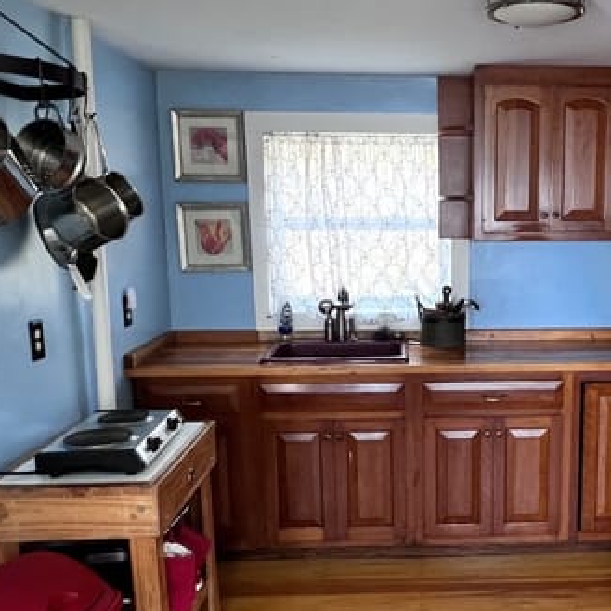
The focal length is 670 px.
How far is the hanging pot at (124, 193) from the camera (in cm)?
217.0
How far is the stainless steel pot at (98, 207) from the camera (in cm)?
207.6
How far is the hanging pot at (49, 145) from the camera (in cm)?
191.1
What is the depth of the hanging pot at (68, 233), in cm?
202.7
